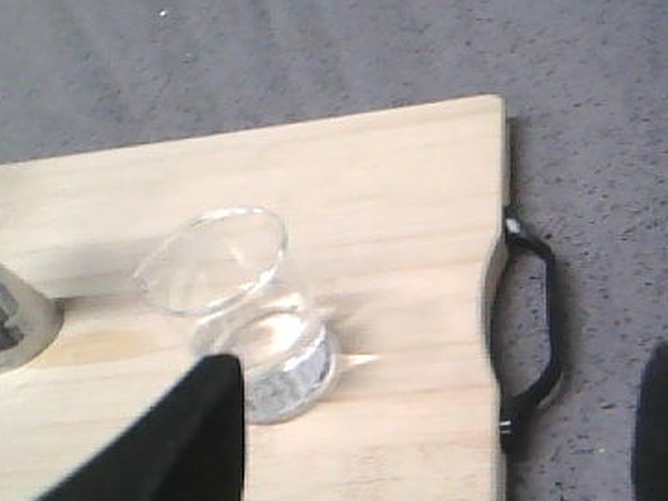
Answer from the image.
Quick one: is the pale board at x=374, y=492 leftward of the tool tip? yep
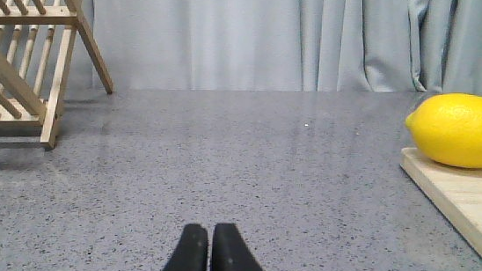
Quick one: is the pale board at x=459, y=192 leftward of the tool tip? nope
